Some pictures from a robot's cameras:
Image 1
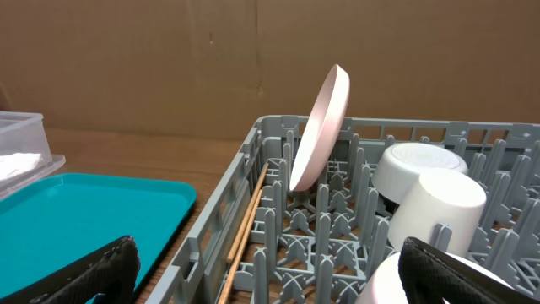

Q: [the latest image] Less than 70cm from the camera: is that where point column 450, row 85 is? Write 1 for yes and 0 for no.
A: 1
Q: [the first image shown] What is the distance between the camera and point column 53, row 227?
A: 38.4cm
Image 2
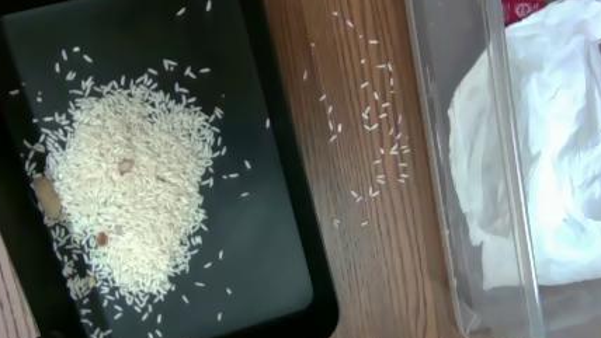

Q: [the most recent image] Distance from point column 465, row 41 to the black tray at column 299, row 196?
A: 16.5cm
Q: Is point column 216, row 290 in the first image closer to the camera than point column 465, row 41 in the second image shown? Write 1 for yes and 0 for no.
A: 1
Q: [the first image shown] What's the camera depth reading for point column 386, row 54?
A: 52.0cm
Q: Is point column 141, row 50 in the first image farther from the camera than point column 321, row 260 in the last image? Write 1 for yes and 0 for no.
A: 1
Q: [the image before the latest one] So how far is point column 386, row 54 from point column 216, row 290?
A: 49.5cm
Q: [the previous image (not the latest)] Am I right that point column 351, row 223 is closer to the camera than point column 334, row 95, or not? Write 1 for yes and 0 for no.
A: 0
